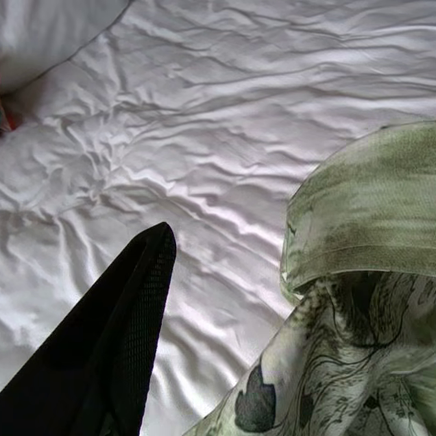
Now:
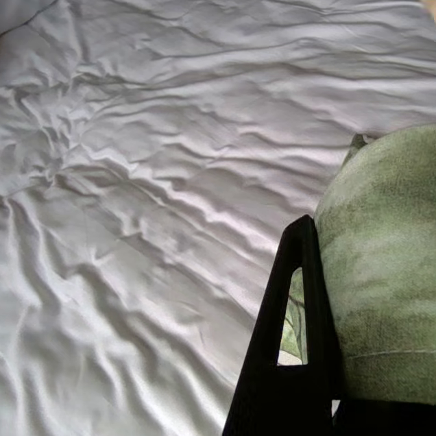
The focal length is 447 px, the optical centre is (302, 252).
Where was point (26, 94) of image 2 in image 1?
[71, 123]
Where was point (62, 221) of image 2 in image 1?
[108, 235]
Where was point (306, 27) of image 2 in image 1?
[326, 53]
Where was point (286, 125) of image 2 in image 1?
[310, 143]
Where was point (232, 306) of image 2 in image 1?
[264, 309]
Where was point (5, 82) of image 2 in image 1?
[51, 112]
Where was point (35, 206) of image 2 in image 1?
[83, 222]
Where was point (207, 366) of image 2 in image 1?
[243, 364]
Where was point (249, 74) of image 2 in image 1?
[275, 97]
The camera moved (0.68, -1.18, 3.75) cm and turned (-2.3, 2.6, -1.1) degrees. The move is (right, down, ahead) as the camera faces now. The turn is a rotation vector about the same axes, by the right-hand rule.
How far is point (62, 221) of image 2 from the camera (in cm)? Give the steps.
In image 1: (108, 235)
Lens distortion: small
Corrected for the turn = (108, 235) rotated by (2.3, -2.6, 1.1) degrees = (83, 212)
Disparity in x = 83 - 62 = 21 px
Pixels from centre = 83 - 302 = -219 px
Depth = (focal length * move right - pixels from centre * move ahead) / disparity = (447 * 0.68 - (-219) * 3.75) / 21 = (303.96 - (-821.25)) / 21 = 1125.21 / 21 = 53.6 cm
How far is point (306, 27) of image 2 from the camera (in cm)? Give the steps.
In image 1: (326, 53)
Lens distortion: small
Corrected for the turn = (326, 53) rotated by (2.3, -2.6, 1.1) degrees = (310, 32)
Disparity in y = 32 - 27 = 5 px, too small to triangulate
Estimated depth ~ 63.0 cm
